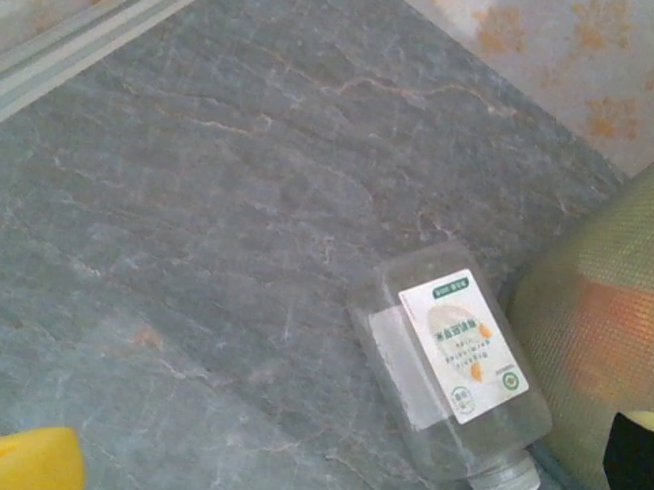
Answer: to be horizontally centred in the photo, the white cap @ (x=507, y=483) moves left.
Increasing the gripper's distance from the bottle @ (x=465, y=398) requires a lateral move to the left.
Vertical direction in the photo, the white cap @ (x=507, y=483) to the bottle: up.
